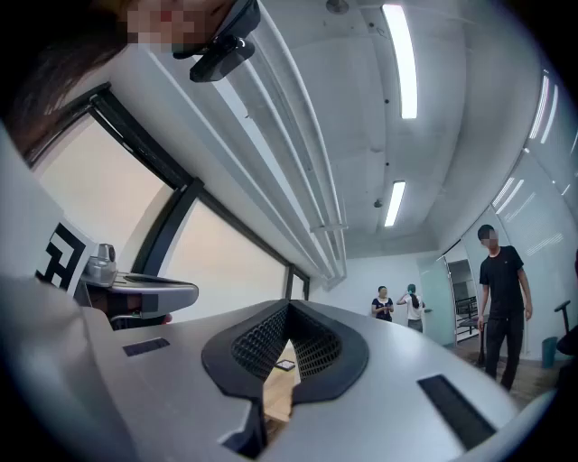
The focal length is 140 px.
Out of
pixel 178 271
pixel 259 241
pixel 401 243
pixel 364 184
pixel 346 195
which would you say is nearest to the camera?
pixel 178 271

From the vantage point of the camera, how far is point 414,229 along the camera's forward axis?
3.07 meters

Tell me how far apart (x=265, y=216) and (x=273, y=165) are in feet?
1.31

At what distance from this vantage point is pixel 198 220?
2.841 ft

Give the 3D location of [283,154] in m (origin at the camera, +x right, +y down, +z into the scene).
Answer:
(-0.043, -0.495, 0.808)

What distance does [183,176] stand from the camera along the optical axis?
2.305ft

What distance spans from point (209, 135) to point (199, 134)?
8.7 centimetres

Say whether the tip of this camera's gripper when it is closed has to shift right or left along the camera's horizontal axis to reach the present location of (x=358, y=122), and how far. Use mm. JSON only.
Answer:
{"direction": "right", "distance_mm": 947}

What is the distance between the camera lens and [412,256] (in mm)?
2810

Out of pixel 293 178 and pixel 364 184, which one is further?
pixel 364 184

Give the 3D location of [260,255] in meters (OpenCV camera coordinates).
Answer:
(-0.333, 0.276, 1.515)

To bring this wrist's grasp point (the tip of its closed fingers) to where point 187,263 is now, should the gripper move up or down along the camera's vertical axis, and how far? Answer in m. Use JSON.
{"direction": "down", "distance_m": 0.160}

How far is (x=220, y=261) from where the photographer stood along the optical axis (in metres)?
1.02

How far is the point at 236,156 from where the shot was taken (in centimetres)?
81.5

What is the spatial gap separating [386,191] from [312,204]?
2.35m

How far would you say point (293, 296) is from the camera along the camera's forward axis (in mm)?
2174

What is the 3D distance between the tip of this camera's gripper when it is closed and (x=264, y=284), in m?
1.54

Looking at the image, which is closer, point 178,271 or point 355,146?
point 178,271

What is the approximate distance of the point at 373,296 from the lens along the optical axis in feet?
9.29

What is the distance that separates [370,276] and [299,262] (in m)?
2.35

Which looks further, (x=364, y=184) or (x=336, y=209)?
(x=364, y=184)

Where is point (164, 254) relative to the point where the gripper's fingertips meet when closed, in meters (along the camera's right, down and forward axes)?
(-0.647, 0.065, 0.455)

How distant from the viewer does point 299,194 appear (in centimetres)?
109.8

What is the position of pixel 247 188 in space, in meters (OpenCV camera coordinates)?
(-0.286, -0.296, 0.883)

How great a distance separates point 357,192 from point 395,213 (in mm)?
849

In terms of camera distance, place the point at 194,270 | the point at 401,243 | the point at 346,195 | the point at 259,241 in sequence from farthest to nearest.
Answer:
1. the point at 401,243
2. the point at 346,195
3. the point at 259,241
4. the point at 194,270

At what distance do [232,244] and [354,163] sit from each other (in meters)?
2.22
